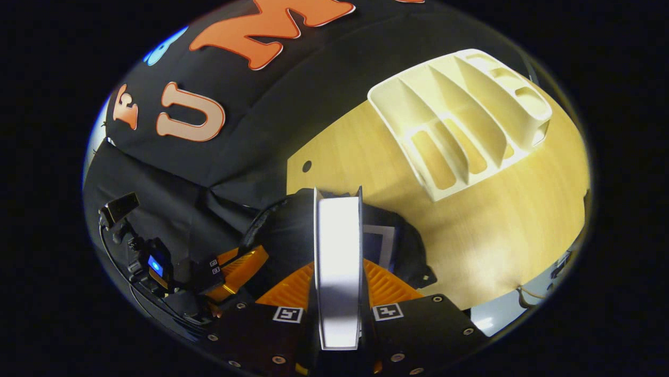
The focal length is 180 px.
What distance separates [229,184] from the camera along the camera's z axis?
81.9 centimetres

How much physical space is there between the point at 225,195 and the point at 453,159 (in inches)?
41.28

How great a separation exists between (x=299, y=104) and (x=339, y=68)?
7.82 inches

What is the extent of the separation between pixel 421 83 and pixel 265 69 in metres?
0.407

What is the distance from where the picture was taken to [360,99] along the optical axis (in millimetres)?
547

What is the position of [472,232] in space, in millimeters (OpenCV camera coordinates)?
(271, 96, 243)

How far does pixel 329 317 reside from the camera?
9.3cm

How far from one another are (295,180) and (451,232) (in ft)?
1.989

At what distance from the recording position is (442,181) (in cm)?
32.1

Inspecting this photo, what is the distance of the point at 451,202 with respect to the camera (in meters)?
0.294

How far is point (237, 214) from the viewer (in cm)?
77.3

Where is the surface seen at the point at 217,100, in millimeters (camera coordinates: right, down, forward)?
(-373, -323, 380)

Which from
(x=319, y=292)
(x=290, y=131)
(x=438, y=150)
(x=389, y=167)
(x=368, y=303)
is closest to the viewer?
(x=368, y=303)

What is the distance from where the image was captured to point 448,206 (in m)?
0.298

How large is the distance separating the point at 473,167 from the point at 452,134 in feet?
0.342

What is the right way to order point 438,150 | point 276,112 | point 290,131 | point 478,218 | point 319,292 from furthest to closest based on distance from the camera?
point 290,131, point 276,112, point 438,150, point 478,218, point 319,292

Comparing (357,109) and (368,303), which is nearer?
(368,303)

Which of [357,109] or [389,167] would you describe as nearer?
[389,167]

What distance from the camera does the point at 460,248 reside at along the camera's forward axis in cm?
25.2

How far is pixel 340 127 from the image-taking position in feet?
2.015

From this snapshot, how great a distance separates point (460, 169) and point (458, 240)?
171 millimetres

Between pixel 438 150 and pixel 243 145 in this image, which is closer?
pixel 438 150

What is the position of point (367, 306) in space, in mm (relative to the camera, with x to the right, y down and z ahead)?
(19, 73, 72)
